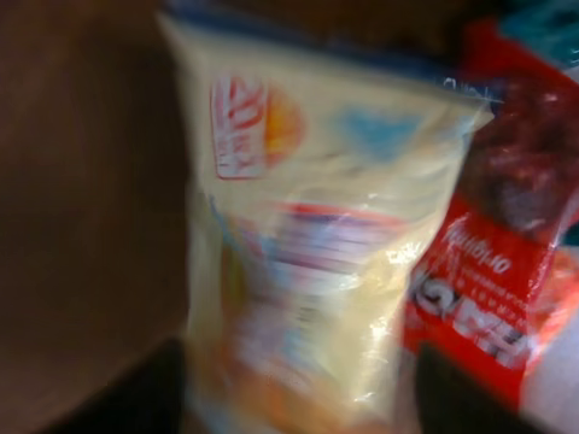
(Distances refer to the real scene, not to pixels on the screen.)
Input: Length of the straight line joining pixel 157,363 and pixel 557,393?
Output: approximately 273 millimeters
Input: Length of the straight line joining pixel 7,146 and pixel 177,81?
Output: approximately 108 millimeters
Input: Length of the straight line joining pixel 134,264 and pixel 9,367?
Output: approximately 97 millimeters
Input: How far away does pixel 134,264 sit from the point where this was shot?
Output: approximately 235 millimeters
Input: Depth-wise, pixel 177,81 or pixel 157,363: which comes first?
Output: pixel 157,363
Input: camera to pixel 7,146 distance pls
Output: approximately 233 millimeters
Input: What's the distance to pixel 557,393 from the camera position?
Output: approximately 245 millimeters
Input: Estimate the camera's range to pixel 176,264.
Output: approximately 235 millimeters
